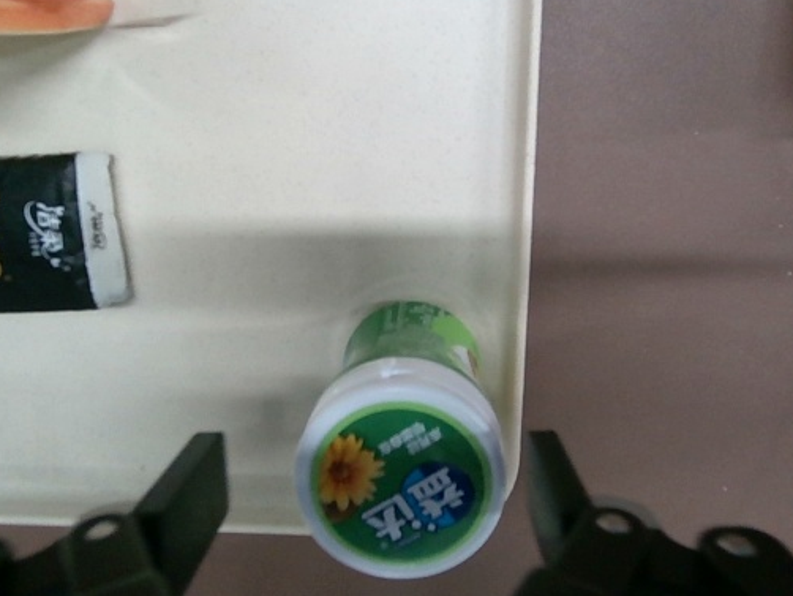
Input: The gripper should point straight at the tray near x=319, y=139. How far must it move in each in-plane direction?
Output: left by 1.1 inches / up by 3.1 inches
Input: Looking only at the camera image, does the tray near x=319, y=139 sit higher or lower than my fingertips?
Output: higher
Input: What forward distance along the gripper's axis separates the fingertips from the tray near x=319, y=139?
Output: 3.0 inches
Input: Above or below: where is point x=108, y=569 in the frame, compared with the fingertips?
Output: below
